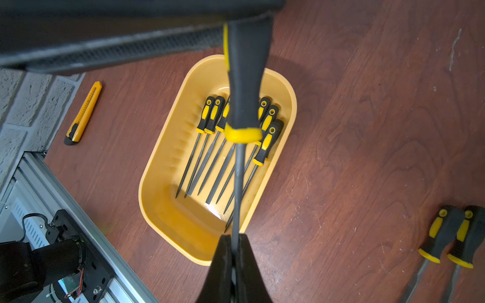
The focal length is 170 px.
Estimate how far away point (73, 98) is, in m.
0.47
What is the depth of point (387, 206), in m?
0.21
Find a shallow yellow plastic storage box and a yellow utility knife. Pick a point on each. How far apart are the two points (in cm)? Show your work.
Shallow yellow plastic storage box: pixel (189, 222), depth ≈ 27.4 cm
Yellow utility knife: pixel (74, 133), depth ≈ 38.9 cm
Gap across the image ≈ 32.6 cm
Depth gap = 38.9 - 27.4 = 11.5 cm
Straight-line distance = √(gap across the image² + depth gap²) = √(32.6² + 11.5²) = 34.6 cm
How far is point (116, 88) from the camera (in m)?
0.38
